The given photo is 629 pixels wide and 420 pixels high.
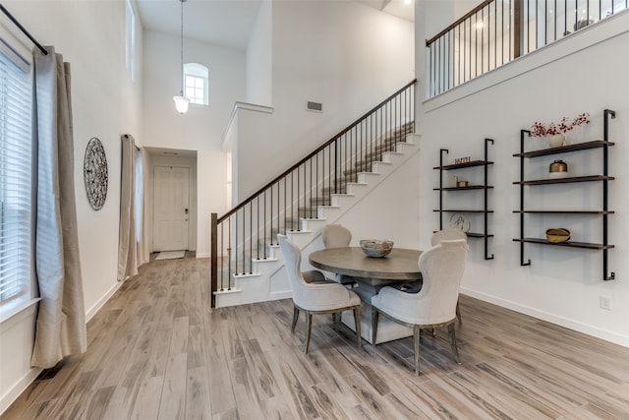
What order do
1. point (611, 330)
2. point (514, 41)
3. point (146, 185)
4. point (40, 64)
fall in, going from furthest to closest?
point (146, 185) > point (514, 41) > point (611, 330) > point (40, 64)

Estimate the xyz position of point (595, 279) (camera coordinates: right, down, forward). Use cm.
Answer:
(273, 68, 273)

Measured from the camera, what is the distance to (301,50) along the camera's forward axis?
17.2 feet

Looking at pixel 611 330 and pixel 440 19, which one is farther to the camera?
pixel 440 19

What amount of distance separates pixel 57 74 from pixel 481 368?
389 centimetres

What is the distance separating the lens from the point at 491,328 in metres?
2.88

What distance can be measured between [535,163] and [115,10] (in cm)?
598

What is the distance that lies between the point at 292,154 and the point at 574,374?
4444 millimetres

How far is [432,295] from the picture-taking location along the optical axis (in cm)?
212

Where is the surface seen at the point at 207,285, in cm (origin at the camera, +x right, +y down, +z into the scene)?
(-168, 119, 441)

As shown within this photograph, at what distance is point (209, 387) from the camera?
1.96 m

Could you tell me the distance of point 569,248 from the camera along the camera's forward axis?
9.58ft

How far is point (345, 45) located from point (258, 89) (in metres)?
1.96

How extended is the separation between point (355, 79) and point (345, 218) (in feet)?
10.5

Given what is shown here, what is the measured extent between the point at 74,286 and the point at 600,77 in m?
5.00

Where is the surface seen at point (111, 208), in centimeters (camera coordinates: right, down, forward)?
(-289, -3, 399)

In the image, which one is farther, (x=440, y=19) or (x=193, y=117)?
(x=193, y=117)

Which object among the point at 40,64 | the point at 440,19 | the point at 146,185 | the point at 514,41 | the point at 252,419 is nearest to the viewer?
the point at 252,419

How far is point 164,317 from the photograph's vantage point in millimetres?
3172

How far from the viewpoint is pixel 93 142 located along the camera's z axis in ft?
10.8

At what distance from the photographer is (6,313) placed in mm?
1716

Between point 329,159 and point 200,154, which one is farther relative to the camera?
point 200,154

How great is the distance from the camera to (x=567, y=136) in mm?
2932
